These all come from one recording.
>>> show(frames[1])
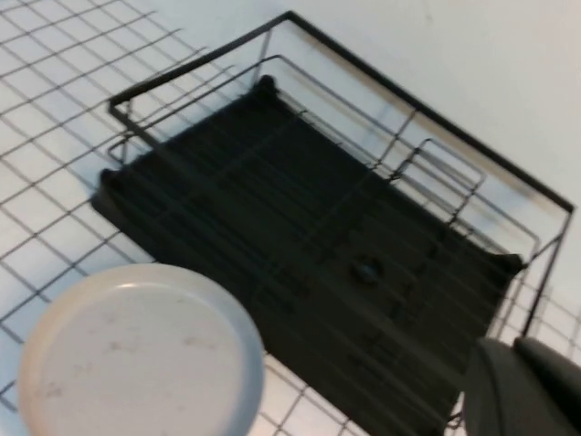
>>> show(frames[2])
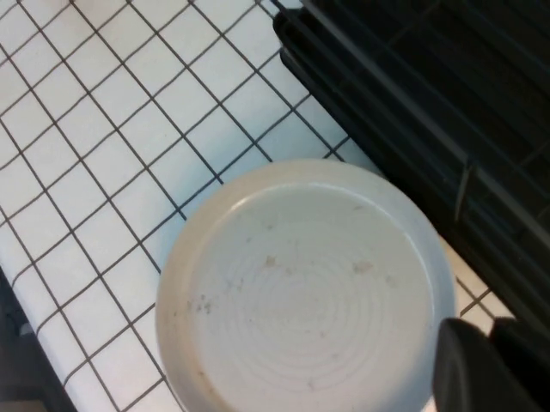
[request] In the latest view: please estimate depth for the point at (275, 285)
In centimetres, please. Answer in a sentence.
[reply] The distance from the camera to the point at (275, 285) comes out to 36.6 cm.
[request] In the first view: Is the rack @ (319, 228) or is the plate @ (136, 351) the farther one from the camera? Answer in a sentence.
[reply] Depth comparison of the rack @ (319, 228) and the plate @ (136, 351): the farther is the rack.
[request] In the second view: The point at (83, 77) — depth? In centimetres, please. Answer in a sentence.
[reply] The depth of the point at (83, 77) is 48.7 cm.
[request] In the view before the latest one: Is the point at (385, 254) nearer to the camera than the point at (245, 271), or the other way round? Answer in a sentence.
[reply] Between the point at (245, 271) and the point at (385, 254), the one more in the foreground is the point at (245, 271).
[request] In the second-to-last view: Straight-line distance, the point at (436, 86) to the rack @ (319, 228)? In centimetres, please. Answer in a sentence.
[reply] The vector from the point at (436, 86) to the rack @ (319, 228) has a length of 22.4 cm.
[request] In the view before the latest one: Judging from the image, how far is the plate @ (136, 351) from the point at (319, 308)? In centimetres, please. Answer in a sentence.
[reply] Between the plate @ (136, 351) and the point at (319, 308), the distance is 19.6 cm.
